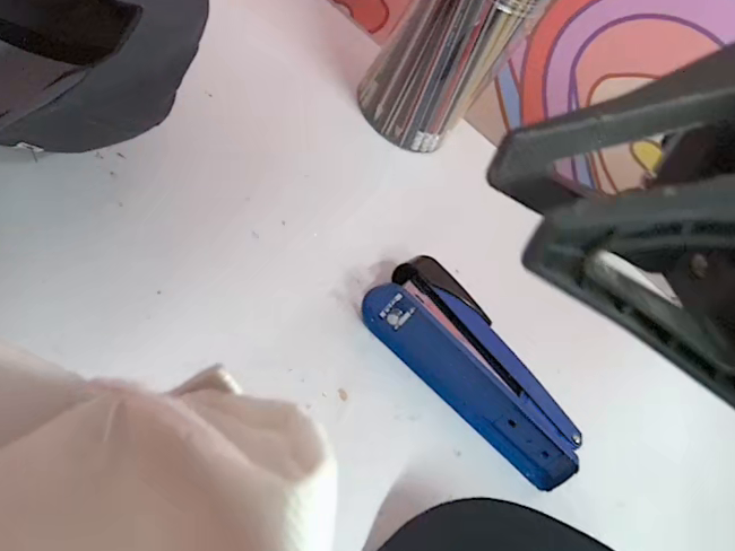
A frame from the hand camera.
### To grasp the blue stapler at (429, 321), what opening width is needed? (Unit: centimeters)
5.0 centimeters

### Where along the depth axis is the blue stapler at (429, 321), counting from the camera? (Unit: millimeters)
464 millimeters

